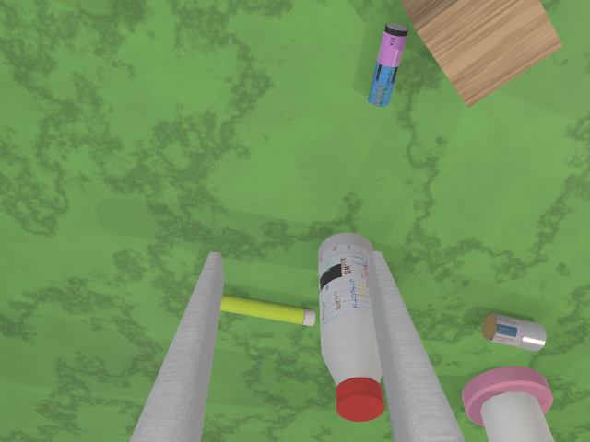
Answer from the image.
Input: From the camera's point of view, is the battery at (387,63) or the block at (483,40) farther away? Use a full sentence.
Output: Between the block at (483,40) and the battery at (387,63), the greater distance from the camera belongs to the battery.
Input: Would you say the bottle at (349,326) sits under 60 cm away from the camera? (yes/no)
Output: yes
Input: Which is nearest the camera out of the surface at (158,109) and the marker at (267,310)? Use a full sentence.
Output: Of the surface at (158,109) and the marker at (267,310), the camera is closer to the surface at (158,109).
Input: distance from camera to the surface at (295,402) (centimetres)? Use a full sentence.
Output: In this image, the depth of the surface at (295,402) is roughly 57.7 cm.
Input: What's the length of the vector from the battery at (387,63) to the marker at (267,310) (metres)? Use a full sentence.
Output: The vector from the battery at (387,63) to the marker at (267,310) has a length of 0.246 m.
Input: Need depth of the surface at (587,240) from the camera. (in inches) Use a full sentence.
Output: The surface at (587,240) appears at a camera distance of 16.6 in.
